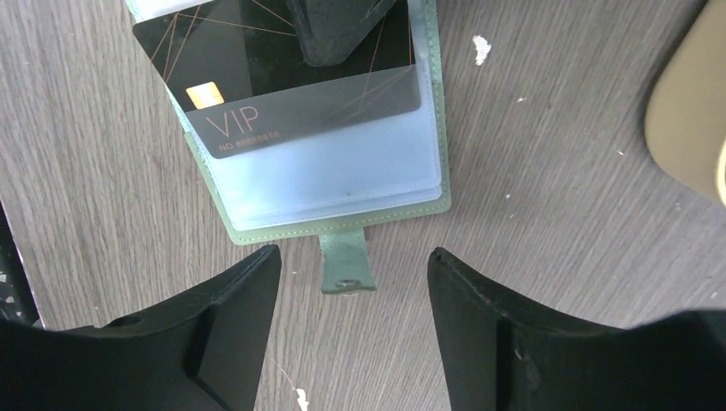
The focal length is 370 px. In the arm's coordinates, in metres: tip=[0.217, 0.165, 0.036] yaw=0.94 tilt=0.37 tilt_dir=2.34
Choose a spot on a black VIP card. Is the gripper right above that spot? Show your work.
Black VIP card: pixel (257, 94)
Going straight down, the gripper lands at: (348, 225)
Error right in the image ≈ -0.033 m
Error up in the image ≈ 0.060 m
Image right, in the arm's axes = (cos(yaw), sin(yaw)) = (cos(0.94), sin(0.94)) = (0.590, 0.808)
Image up, in the arm's axes = (-sin(yaw), cos(yaw)) = (-0.808, 0.590)
Move = error right * image right + error up * image up = -0.033 * (0.590, 0.808) + 0.060 * (-0.808, 0.590) = (-0.068, 0.009) m
New position = tip + move = (0.217, 0.165) + (-0.068, 0.009) = (0.149, 0.174) m
Distance to move = sqrt((-0.068)^2 + 0.009^2) = 0.069 m
Lined up (within 0.02 m)? 0.069 >= 0.02, so no
